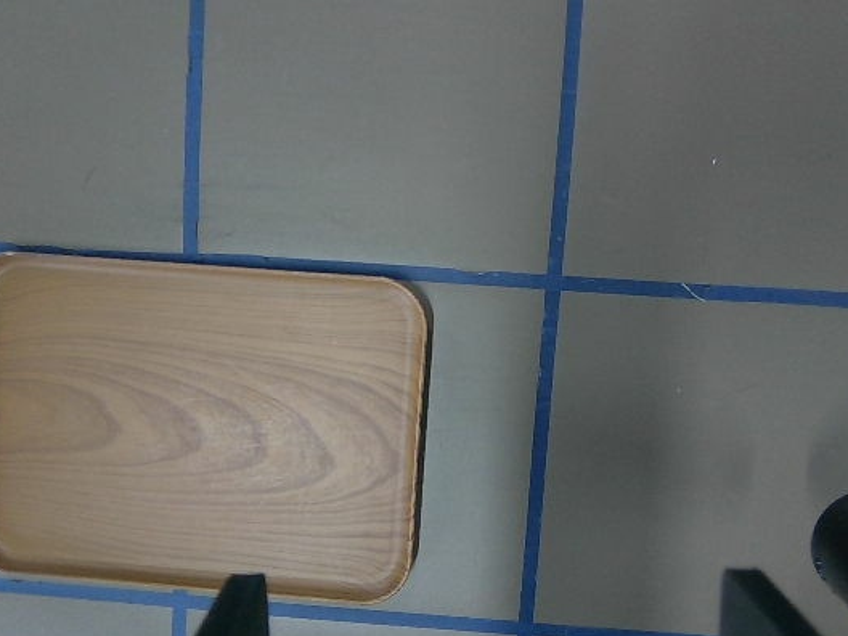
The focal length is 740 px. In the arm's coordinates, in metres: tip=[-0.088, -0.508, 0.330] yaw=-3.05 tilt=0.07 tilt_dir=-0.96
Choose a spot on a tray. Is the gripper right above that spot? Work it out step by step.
Tray: pixel (182, 424)
Spot straight below the gripper: (472, 382)
Offset right in the image ≈ -0.198 m
Offset up in the image ≈ -0.027 m
Image right, in the arm's axes = (cos(yaw), sin(yaw)) = (cos(-3.05), sin(-3.05)) = (-0.996, -0.091)
Image up, in the arm's axes = (-sin(yaw), cos(yaw)) = (0.091, -0.996)
Move = offset right × image right + offset up × image up = -0.198 × (-0.996, -0.091) + (-0.027) × (0.091, -0.996) = (0.195, 0.045) m
New position = tip + move = (-0.088, -0.508) + (0.195, 0.045) = (0.107, -0.463) m
Length of the move = √(0.195² + 0.045²) = 0.200 m
Lined up (within 0.02 m)? 0.200 ≥ 0.02, so no
